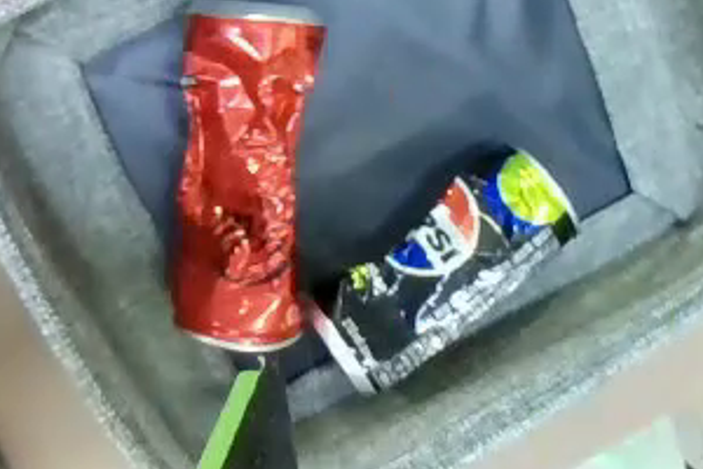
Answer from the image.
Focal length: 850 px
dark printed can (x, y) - (446, 268)
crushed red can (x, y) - (244, 207)
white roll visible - No.
